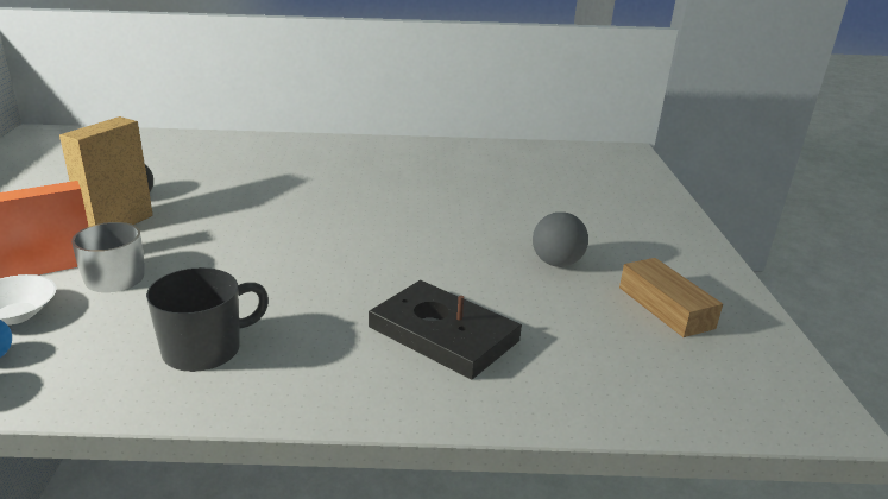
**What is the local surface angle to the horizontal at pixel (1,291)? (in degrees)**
43

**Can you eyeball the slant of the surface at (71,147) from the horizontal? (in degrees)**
90

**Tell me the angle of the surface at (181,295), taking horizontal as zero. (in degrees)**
87

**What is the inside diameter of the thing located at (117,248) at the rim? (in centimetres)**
6.5

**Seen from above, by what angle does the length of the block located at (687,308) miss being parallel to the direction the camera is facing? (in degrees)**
27

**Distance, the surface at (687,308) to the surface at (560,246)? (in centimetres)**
15.9

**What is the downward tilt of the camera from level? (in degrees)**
28

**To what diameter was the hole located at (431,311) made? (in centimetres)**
3.6

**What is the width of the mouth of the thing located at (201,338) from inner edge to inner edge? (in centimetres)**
8.1

